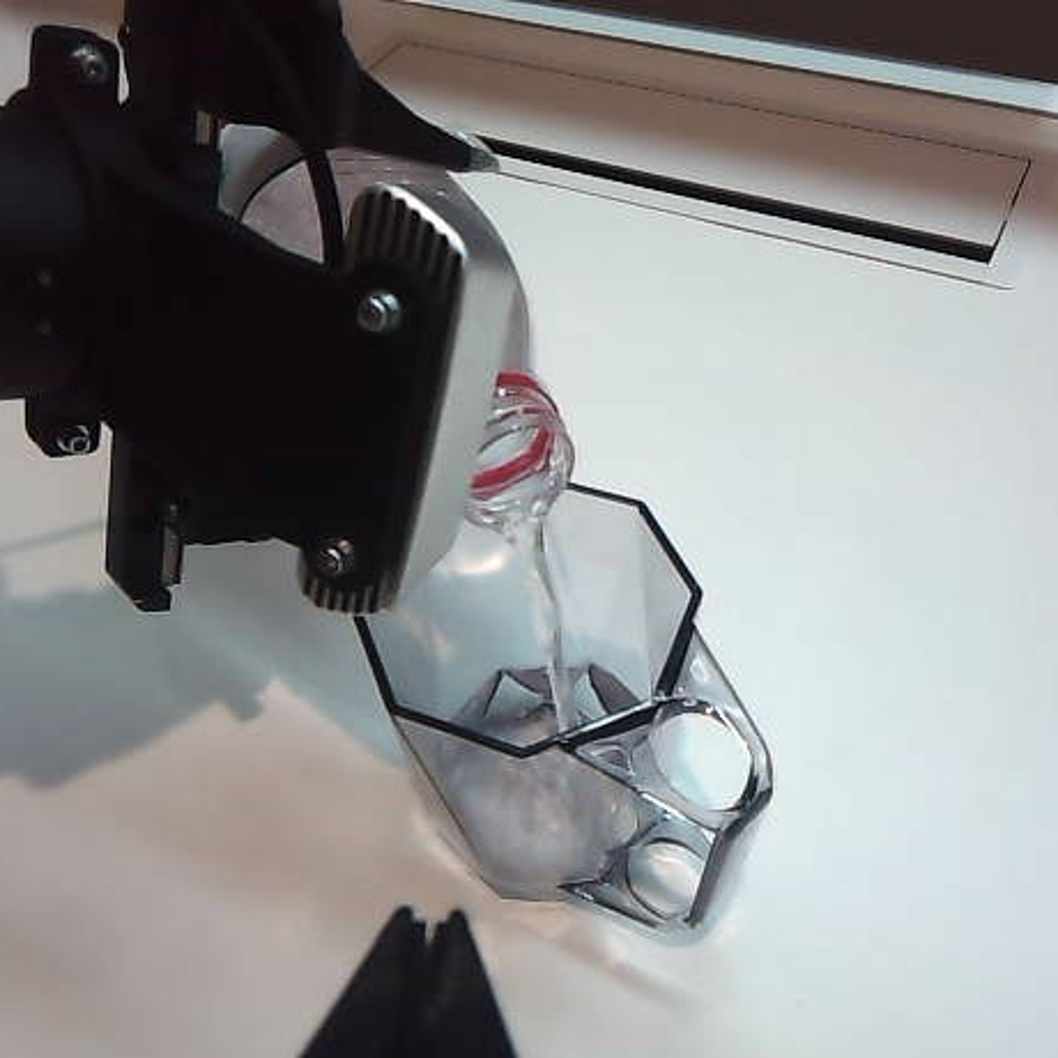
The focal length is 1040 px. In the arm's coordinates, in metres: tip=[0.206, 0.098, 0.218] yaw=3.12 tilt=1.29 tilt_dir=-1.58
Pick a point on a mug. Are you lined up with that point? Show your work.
Mug: pixel (566, 737)
Spot straight below the gripper: below the image
Gap right in the image ≈ 0.011 m
Gap up in the image ≈ 0.081 m
Image right, in the arm's axes = (cos(yaw), sin(yaw)) = (cos(3.12), sin(3.12)) = (-1.000, 0.022)
Image up, in the arm's axes = (-sin(yaw), cos(yaw)) = (-0.022, -1.000)
Move = gap right × image right + gap up × image up = 0.011 × (-1.000, 0.022) + 0.081 × (-0.022, -1.000) = (-0.013, -0.081) m
Target = tip + move = (0.206, 0.098) + (-0.013, -0.081) = (0.193, 0.017) m
Length of the move = √((-0.013)² + (-0.081)²) = 0.082 m
Lined up (within 0.02 m)? 0.082 ≥ 0.02, so no
